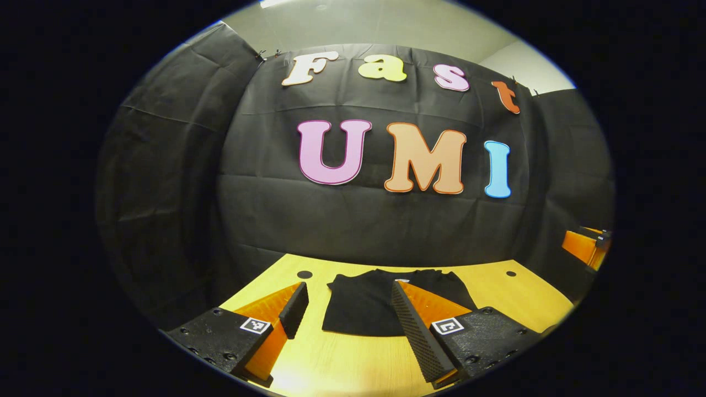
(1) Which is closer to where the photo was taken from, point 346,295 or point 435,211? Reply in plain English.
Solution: For point 346,295 versus point 435,211, closer to the camera is point 346,295.
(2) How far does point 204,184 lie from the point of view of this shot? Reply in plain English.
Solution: From the lens, point 204,184 is about 56.2 centimetres away.
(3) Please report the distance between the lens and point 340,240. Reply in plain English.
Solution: Measured from the camera, point 340,240 is 65.7 centimetres away.
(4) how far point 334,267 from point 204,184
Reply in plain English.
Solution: The actual distance between point 334,267 and point 204,184 is close to 68.1 centimetres.
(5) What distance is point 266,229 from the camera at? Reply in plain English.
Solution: The z-distance from the camera to point 266,229 is 67.0 centimetres.
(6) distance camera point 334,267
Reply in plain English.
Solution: Measured from the camera, point 334,267 is 56.6 centimetres away.
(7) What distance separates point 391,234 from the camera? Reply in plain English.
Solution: Point 391,234 appears at a camera distance of 63.8 centimetres.
